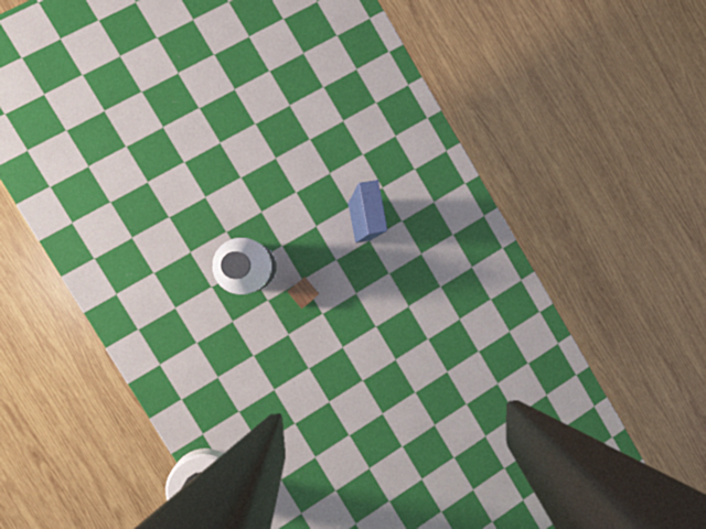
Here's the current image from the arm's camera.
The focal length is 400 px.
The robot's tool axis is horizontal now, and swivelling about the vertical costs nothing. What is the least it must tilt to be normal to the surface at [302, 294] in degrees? 90
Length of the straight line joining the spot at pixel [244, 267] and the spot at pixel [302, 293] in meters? 0.129
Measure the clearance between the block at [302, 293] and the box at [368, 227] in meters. 0.086
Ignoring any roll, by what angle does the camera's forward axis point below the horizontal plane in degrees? 84
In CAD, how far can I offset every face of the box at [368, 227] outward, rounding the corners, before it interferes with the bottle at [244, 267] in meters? 0.115
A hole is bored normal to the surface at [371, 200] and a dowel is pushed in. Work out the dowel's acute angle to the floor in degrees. 90
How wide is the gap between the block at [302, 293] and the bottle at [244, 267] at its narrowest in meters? 0.025
